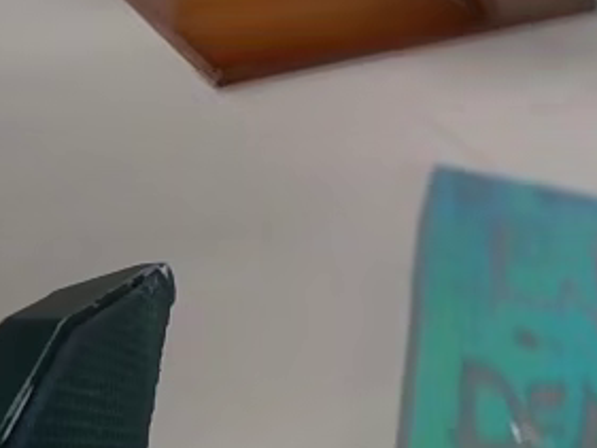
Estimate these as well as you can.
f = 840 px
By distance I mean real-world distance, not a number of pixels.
What's the length of the vector from the spot at (179,64) to the spot at (107,438)? Use a full sentence.
Answer:
Going straight from the spot at (179,64) to the spot at (107,438) covers 0.344m.
What distance is the spot at (591,18) from the camera at? Use a full sentence.
Answer:
Relative to the camera, the spot at (591,18) sits at a depth of 0.530m.
From the camera's viewpoint, is the spot at (470,332) closer in than the spot at (107,438)? Return a boolean.
Answer:
false
Camera-to-spot at (56,328) range? Use a full sentence.
Answer:
The image puts the spot at (56,328) at a depth of 0.079m.
The spot at (423,253) is how far from the camera? Use a full sentence.
Answer:
Along the camera's viewing axis, the spot at (423,253) is 0.285m out.
Depth reading at the spot at (207,111)? Use a full sentence.
Answer:
Relative to the camera, the spot at (207,111) sits at a depth of 0.382m.
What's the distance from my viewpoint to the spot at (179,64)? Tell me briefly.
Answer:
The depth of the spot at (179,64) is 0.411m.
